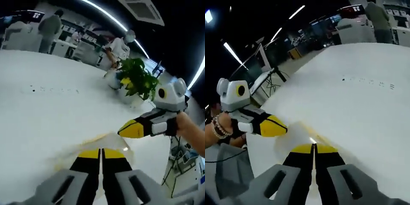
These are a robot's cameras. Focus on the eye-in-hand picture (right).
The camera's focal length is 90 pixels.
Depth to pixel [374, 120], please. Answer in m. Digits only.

0.187

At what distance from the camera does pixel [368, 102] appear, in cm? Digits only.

23.1

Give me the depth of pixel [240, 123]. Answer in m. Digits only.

0.132

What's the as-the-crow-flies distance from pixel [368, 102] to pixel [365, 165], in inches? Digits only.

7.1

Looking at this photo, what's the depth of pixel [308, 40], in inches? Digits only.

166.4

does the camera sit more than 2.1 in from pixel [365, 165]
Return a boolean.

True

